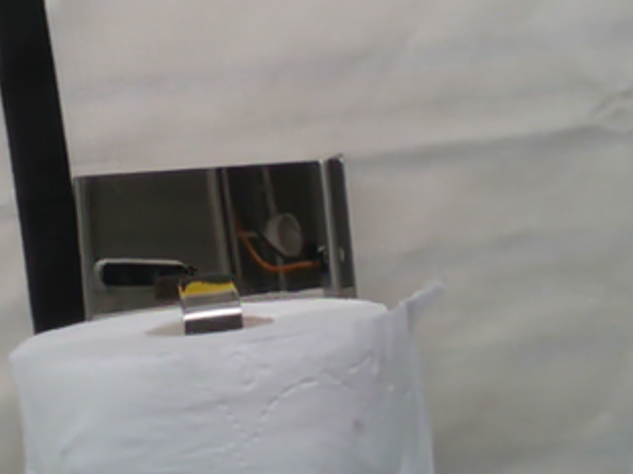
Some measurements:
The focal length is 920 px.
**Question:** Estimate the true distance between the spot at (96,316) and the spot at (589,265).
**Answer:** 0.191 m

**Question:** how far is the spot at (269,139) from the spot at (290,397) in real life
**Answer:** 0.168 m

**Question:** How distant is the spot at (127,84) from the spot at (587,436)?
**Answer:** 0.222 m

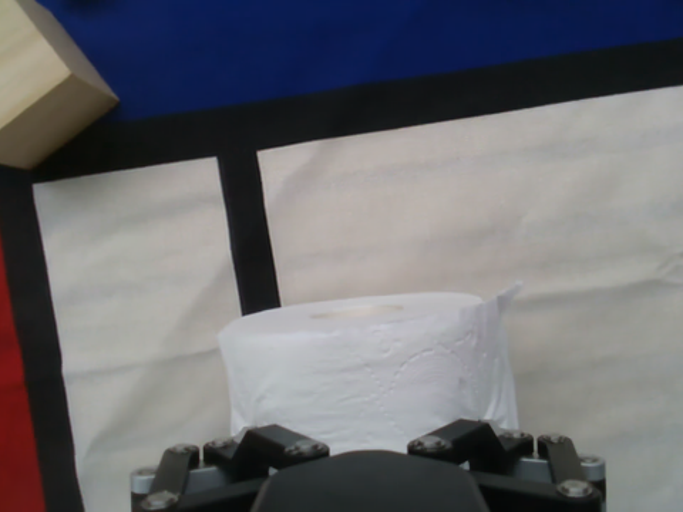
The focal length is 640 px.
**Question:** Estimate the true distance between the spot at (401,150) and the spot at (467,27).
**Answer:** 0.074 m

**Question:** how far is the spot at (403,236) from the spot at (27,380) in real life
**Answer:** 0.211 m

**Question:** How distant is the spot at (421,236) from the spot at (404,245)?
**Answer:** 0.010 m

